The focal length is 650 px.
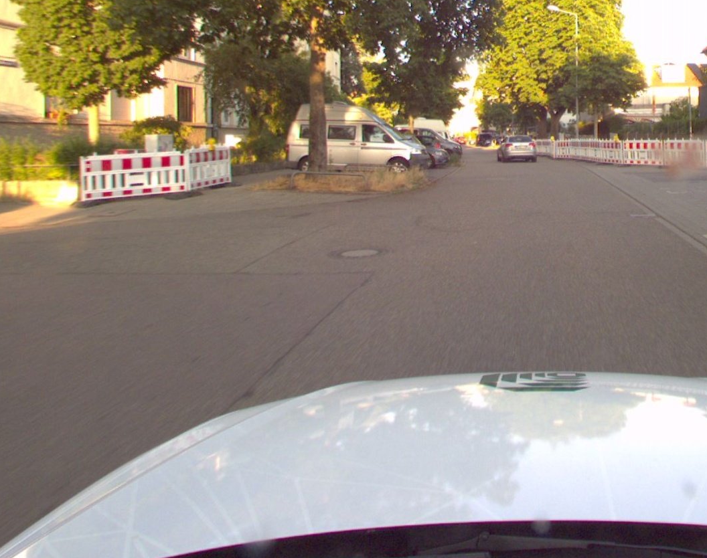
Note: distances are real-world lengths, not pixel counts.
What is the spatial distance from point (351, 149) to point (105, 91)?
297 inches

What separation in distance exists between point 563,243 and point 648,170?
16.8 metres

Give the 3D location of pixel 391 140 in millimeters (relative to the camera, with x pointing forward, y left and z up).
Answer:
(21665, -1255, 4450)

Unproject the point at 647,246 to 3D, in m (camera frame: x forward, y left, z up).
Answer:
(7.96, -3.78, 0.31)

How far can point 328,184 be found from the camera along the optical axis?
18280 mm

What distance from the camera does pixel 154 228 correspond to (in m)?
12.6

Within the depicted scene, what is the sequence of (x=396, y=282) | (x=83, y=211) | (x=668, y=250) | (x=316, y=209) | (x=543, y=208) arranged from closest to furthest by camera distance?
1. (x=396, y=282)
2. (x=668, y=250)
3. (x=543, y=208)
4. (x=316, y=209)
5. (x=83, y=211)

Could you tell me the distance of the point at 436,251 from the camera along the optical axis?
27.3 ft

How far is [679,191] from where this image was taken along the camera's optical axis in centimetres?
1452

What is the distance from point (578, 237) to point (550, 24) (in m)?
41.0

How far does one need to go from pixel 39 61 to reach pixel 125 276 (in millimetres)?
14279

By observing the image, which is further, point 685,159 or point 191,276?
point 685,159

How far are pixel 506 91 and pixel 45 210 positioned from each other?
151 ft

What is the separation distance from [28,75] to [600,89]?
82.2 feet

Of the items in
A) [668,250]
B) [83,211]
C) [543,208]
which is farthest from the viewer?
[83,211]

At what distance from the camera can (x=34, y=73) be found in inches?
794

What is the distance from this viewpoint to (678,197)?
13278mm

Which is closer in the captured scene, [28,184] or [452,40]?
[28,184]

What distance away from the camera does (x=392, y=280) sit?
22.4 ft

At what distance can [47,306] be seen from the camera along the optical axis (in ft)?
22.9

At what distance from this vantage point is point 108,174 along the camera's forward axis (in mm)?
16528

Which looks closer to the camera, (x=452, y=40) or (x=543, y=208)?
(x=543, y=208)

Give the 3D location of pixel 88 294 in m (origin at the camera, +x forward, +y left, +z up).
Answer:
(7.40, 2.44, -0.06)
